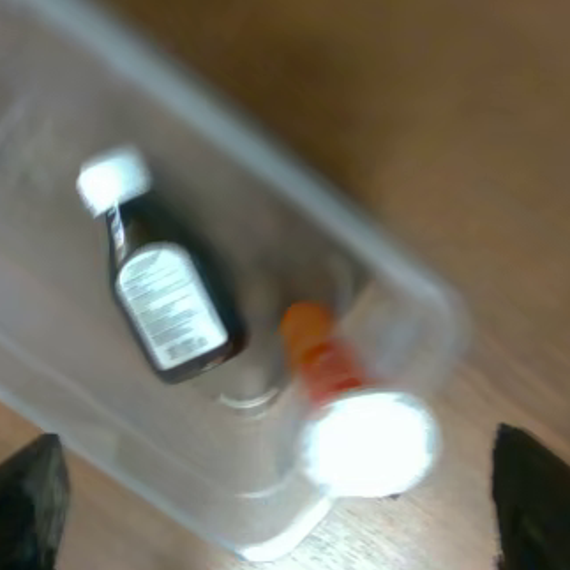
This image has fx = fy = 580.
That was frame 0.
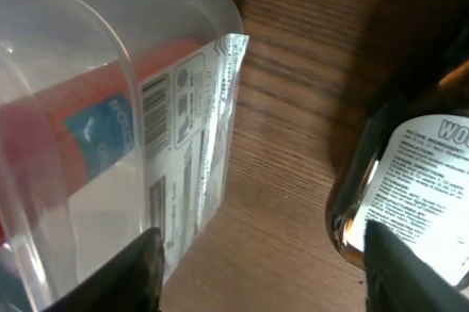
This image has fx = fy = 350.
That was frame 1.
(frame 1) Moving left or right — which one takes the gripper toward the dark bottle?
right

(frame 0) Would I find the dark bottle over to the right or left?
left

